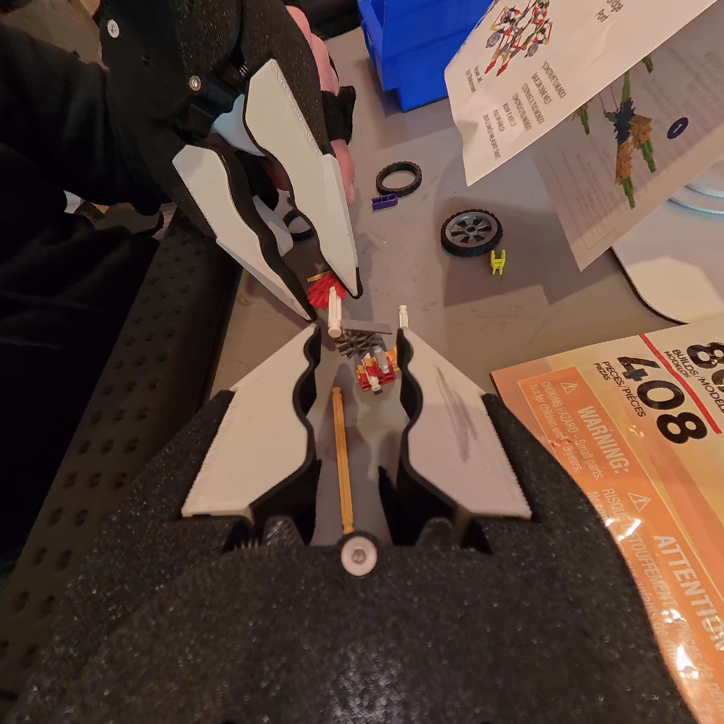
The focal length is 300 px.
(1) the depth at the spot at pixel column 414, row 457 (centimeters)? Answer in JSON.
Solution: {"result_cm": 7.4}
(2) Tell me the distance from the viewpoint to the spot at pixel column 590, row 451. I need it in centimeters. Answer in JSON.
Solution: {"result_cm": 14.8}
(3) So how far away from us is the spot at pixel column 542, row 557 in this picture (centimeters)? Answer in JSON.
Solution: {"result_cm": 5.5}
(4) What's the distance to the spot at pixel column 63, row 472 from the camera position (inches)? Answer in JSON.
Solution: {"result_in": 8.2}
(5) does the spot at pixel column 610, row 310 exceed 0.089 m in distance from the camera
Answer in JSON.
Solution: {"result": true}
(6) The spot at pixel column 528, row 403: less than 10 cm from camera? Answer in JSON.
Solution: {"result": false}
